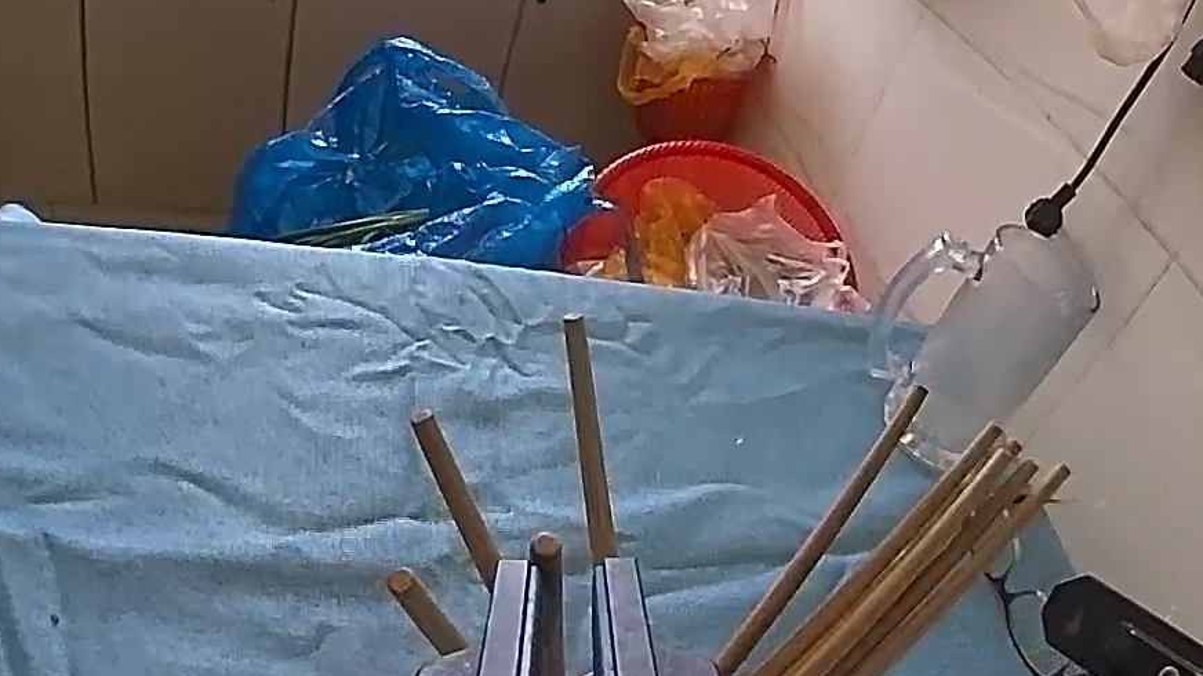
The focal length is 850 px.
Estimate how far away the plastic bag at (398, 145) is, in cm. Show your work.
Real size: about 28.1 cm
Endpoints: (288, 133), (591, 167)
Size in pixels = sqrt((591 - 288)^2 + (167 - 133)^2) = 305 px
Depth = focal length * real size / size in pixels = 850 * 28.1 / 305 = 78.3 cm
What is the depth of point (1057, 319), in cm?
43.2
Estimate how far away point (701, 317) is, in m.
0.56
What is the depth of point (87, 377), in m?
0.39
